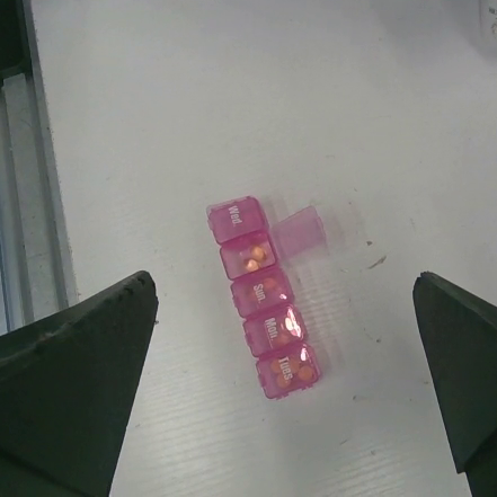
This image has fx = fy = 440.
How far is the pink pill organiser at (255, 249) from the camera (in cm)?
31.3
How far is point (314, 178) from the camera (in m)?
0.35
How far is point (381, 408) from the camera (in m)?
0.30
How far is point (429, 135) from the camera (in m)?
0.35
